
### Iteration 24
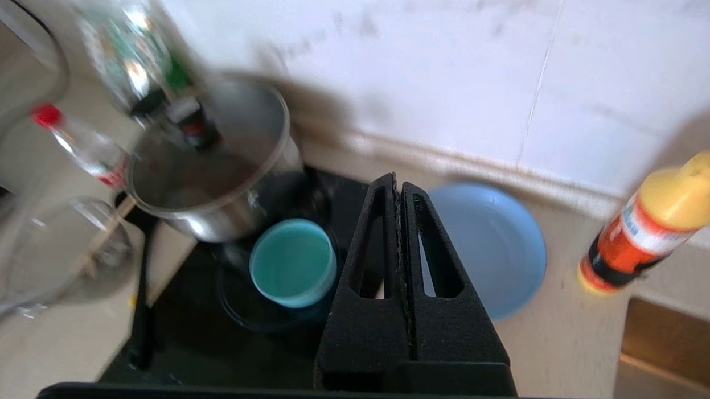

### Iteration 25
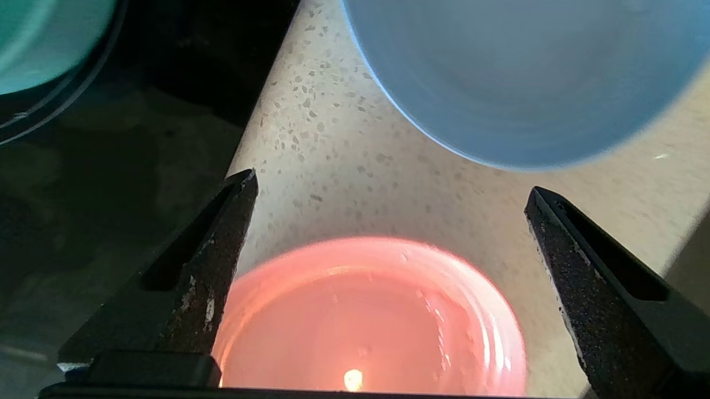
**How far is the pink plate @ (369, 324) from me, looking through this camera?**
Roughly 20.4 cm

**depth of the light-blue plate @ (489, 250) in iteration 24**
Roughly 50.1 cm

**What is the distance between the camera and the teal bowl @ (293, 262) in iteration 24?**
Roughly 53.7 cm

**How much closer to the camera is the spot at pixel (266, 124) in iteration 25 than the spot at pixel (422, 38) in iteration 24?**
22.6 cm

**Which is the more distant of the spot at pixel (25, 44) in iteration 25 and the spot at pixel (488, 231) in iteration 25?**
The spot at pixel (488, 231) in iteration 25

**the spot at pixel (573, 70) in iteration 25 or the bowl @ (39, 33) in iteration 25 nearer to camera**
The bowl @ (39, 33) in iteration 25

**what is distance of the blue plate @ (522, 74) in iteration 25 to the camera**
Roughly 19.0 cm

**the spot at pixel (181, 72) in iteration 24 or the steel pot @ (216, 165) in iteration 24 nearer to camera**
The steel pot @ (216, 165) in iteration 24

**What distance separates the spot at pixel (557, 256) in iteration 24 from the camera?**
Roughly 48.2 cm

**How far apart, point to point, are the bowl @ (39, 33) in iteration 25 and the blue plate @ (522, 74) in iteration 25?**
Roughly 19.7 cm

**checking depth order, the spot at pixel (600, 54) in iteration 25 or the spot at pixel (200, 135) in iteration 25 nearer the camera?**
The spot at pixel (200, 135) in iteration 25

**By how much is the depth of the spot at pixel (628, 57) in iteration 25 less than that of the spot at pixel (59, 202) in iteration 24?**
52.7 cm

